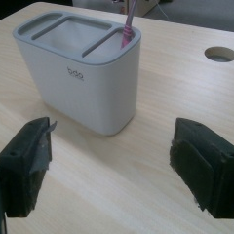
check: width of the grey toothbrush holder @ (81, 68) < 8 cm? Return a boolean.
false
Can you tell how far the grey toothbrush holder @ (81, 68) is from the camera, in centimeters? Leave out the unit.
19.9
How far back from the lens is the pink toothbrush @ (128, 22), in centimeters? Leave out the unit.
21.9
